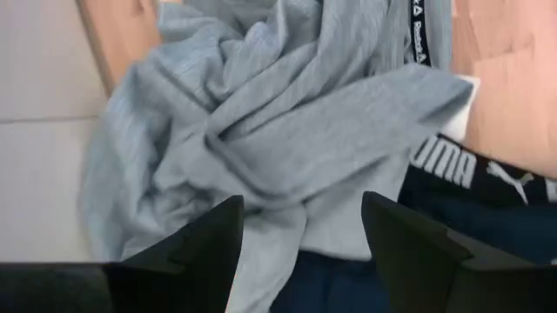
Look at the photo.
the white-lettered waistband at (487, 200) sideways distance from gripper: Right: 13.9 cm
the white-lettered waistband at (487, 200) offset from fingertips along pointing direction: 8.3 cm
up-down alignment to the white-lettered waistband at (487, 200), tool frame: Down: 4.1 cm
